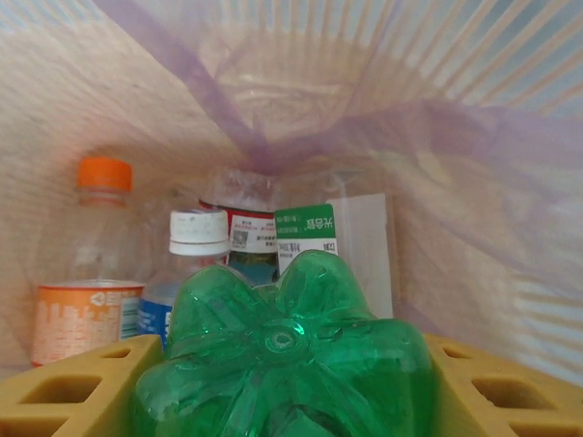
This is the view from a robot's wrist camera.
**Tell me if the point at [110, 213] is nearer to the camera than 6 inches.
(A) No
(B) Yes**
(A)

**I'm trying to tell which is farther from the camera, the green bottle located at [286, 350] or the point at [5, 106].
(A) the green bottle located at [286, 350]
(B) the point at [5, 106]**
(B)

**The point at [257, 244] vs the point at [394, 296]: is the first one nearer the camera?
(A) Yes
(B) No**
(B)

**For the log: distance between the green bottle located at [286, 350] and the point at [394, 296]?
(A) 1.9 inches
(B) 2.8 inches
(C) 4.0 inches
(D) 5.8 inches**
(D)

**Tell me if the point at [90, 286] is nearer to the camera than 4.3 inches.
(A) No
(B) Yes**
(A)

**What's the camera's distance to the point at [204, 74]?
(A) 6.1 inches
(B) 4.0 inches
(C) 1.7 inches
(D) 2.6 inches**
(A)

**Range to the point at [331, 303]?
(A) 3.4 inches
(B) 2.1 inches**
(A)

